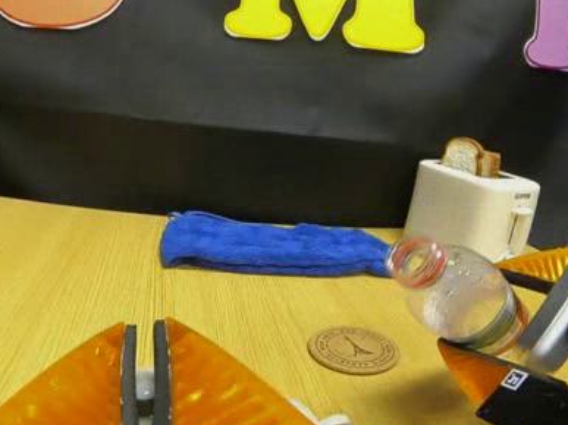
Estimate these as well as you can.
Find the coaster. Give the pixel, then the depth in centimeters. (354,348), 42.3 cm
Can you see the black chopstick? no
